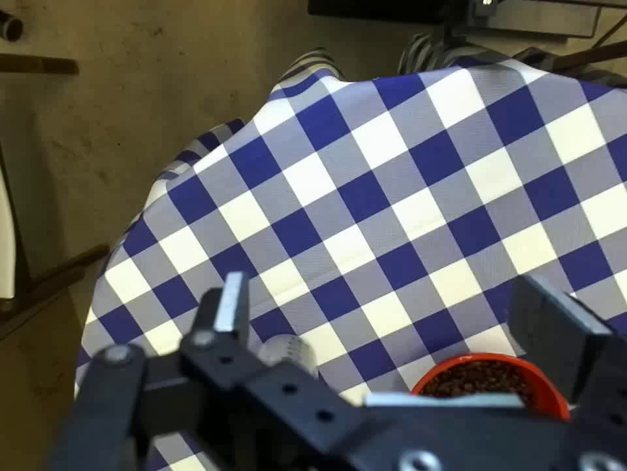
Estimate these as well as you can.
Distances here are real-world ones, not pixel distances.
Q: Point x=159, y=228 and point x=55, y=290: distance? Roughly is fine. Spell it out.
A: Seventy-two centimetres.
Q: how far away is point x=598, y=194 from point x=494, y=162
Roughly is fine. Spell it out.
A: Eleven centimetres.
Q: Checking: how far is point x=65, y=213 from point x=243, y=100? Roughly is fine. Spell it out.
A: Sixty-two centimetres.
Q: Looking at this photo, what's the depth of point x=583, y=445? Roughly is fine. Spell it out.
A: Eight centimetres.
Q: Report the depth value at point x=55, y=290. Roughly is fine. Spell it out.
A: One hundred nine centimetres.
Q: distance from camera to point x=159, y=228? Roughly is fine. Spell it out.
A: Fifty-three centimetres.
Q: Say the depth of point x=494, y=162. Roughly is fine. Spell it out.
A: Forty-nine centimetres.
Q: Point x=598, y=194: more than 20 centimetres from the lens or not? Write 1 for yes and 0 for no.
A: 1
